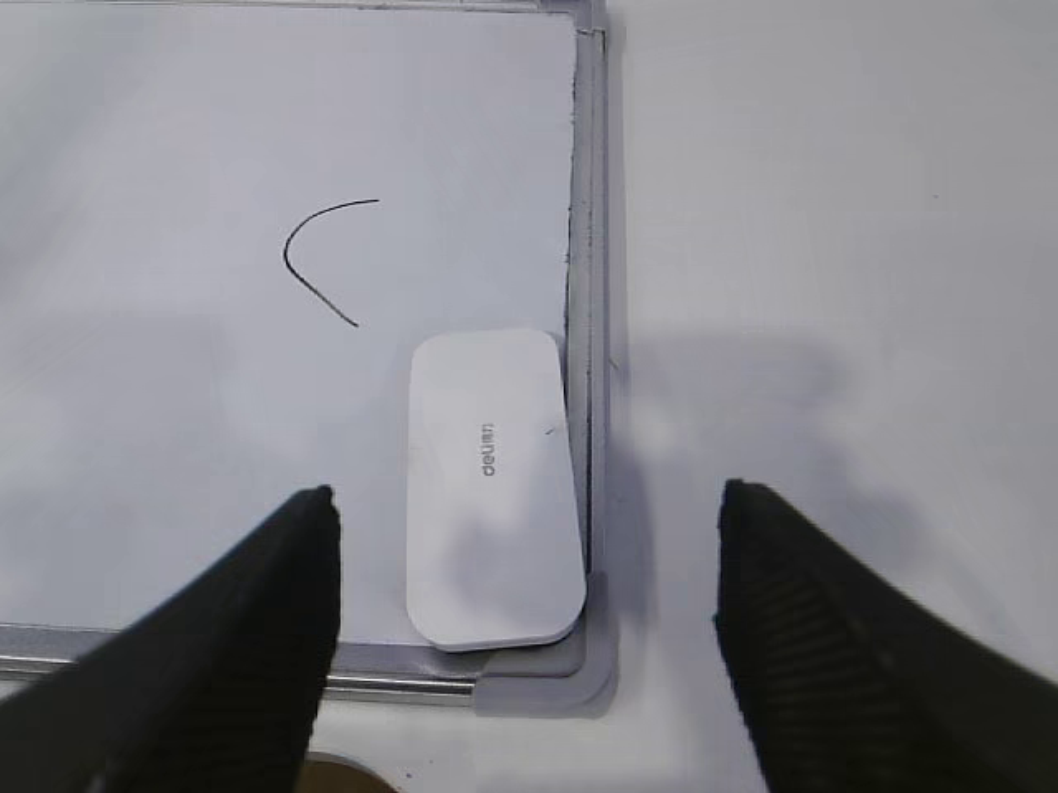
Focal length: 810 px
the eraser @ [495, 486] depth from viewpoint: 30.1 cm
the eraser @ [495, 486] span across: 6.2 cm
